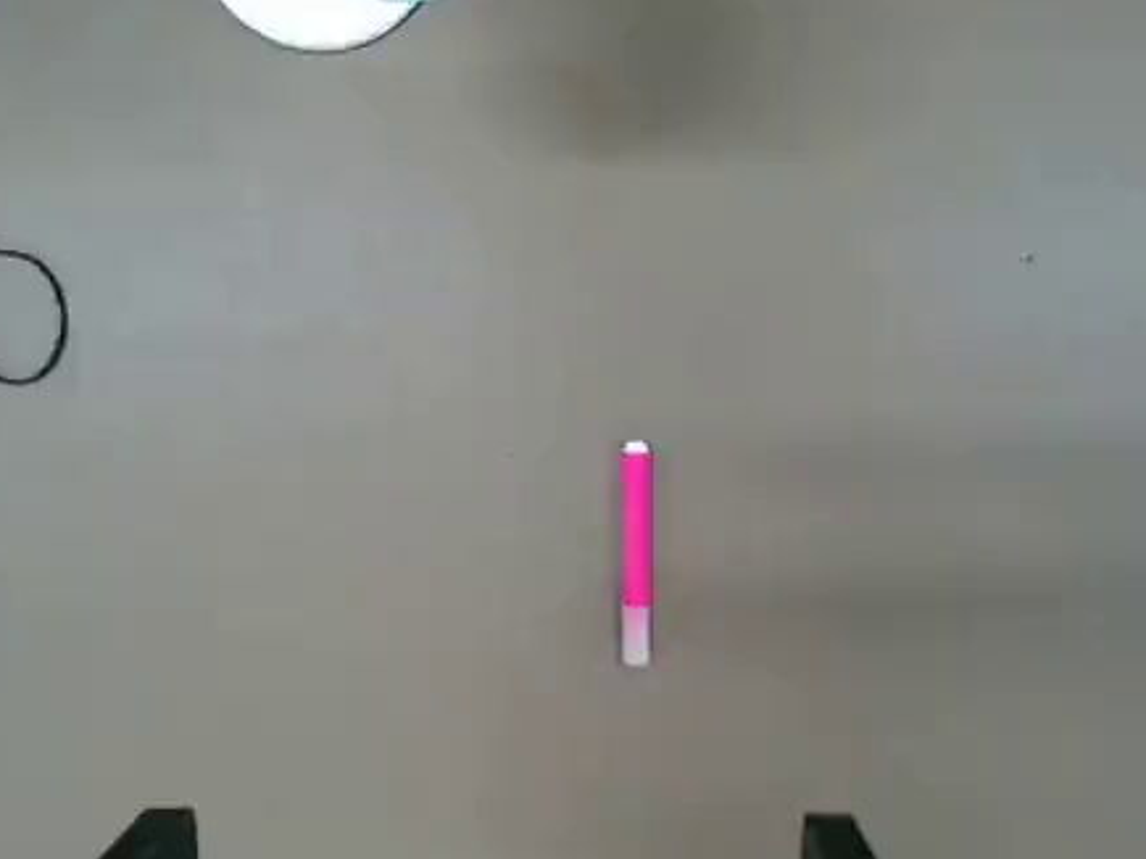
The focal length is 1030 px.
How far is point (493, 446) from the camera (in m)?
0.602
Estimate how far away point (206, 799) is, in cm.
63.2
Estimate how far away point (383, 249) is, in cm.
58.7
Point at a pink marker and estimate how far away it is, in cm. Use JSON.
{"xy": [636, 457], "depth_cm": 59.7}
